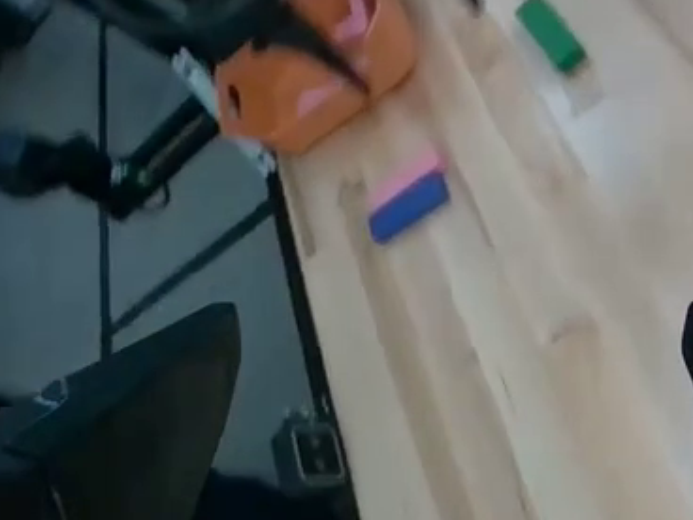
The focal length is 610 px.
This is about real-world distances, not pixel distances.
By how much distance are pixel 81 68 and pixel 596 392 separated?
3534 mm

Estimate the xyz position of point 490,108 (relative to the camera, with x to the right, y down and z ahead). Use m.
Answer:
(0.120, -0.126, 0.493)

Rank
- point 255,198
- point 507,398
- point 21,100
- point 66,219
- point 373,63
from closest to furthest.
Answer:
point 507,398 < point 373,63 < point 255,198 < point 66,219 < point 21,100

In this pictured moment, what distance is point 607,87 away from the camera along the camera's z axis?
42.6cm

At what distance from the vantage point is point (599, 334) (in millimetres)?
388

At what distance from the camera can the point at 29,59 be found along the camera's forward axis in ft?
13.067

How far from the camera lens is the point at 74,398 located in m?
0.075

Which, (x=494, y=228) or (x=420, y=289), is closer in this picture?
(x=494, y=228)

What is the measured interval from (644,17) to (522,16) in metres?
0.098

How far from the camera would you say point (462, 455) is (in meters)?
0.435

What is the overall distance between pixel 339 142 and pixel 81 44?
3.366 meters

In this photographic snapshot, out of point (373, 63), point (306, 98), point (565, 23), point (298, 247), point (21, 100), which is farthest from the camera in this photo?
point (21, 100)

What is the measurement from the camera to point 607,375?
0.379 m

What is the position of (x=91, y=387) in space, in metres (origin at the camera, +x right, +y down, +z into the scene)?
(-0.030, 0.015, 0.078)

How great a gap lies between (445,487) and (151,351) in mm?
393

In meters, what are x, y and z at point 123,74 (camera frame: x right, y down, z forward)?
(-1.052, -0.888, 3.010)

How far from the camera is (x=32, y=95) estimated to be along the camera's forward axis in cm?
374.4

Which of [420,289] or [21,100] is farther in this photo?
[21,100]

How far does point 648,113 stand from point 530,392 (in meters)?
0.210

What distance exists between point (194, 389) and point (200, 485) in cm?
1.6

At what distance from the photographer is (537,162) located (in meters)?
0.451

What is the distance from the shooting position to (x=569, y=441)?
38.5cm

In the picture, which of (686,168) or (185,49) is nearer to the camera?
(686,168)
